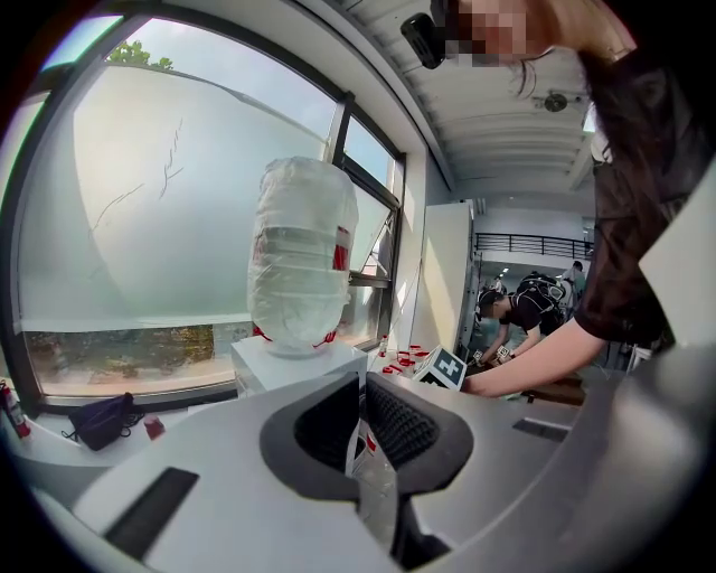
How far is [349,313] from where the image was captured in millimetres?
1555

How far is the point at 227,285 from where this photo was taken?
70.9 cm

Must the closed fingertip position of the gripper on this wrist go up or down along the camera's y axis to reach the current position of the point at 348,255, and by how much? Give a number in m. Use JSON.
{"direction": "up", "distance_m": 0.137}

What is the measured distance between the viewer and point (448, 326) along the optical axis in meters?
1.346

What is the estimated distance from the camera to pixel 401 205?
1.599m

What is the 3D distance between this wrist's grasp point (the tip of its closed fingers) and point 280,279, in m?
0.276

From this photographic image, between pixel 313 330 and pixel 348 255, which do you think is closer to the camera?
pixel 313 330

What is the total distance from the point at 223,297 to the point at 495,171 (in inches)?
127.52

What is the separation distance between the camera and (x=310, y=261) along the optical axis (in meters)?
0.336

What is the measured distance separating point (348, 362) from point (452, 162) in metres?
2.734

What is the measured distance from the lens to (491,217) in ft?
15.499

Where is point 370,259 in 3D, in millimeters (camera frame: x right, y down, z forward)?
(102, -300, 1693)

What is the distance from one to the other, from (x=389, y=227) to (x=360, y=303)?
0.825 metres

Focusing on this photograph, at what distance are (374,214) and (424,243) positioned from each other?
53.7 cm

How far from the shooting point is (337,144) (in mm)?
945

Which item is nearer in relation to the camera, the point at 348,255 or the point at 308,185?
the point at 308,185

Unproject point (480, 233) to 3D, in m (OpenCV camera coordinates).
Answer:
(4.136, -1.921, 5.005)

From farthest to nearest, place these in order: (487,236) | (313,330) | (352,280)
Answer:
1. (487,236)
2. (352,280)
3. (313,330)

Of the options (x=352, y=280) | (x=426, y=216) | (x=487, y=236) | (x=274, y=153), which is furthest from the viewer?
(x=487, y=236)

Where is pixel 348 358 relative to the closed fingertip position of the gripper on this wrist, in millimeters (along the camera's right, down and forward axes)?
(-40, 131, 317)

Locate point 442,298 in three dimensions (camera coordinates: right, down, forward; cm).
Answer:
(70.4, 8.2, 138.0)

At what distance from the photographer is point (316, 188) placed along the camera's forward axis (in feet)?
1.074

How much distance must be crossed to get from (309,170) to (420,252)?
135.2cm

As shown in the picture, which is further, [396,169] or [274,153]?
[396,169]

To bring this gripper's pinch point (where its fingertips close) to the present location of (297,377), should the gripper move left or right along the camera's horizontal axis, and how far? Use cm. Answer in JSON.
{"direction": "left", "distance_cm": 13.9}

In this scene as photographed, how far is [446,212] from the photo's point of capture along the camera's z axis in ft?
4.406

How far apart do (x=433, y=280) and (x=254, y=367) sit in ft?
4.710
